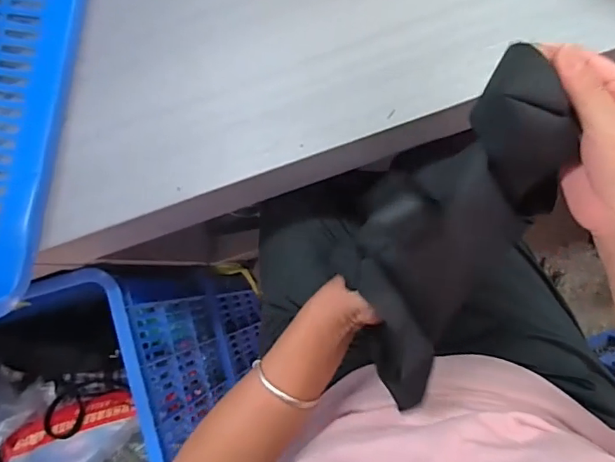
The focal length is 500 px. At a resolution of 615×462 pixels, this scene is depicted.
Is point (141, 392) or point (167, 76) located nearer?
point (167, 76)

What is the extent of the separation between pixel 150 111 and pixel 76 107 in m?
0.074

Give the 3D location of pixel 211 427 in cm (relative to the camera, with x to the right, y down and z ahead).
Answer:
(-7.8, 16.0, 41.8)

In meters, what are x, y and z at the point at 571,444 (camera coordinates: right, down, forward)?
(0.175, 0.141, 0.320)

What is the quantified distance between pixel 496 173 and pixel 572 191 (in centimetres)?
5.7

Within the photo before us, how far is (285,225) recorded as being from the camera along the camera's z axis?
0.613m

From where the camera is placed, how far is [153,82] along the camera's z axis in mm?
518

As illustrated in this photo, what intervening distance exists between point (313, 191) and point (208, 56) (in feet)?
0.605

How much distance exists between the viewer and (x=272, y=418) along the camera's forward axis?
0.410m

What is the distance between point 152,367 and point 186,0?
1.556ft

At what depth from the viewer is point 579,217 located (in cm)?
33.4

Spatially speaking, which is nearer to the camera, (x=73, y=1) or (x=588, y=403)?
(x=588, y=403)

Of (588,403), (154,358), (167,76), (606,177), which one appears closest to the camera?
(606,177)

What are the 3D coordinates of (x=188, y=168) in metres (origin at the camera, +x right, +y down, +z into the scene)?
(-0.119, -0.062, 0.517)

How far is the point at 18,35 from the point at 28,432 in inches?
25.48

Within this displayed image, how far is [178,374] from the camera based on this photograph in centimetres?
76.4

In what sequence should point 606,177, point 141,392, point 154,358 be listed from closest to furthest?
1. point 606,177
2. point 141,392
3. point 154,358

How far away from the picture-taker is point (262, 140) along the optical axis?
503 millimetres

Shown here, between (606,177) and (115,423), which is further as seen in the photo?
(115,423)

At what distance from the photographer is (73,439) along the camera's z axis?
82.6cm

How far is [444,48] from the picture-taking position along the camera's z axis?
473 millimetres

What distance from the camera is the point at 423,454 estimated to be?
0.329 metres

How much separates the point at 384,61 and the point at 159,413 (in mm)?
519
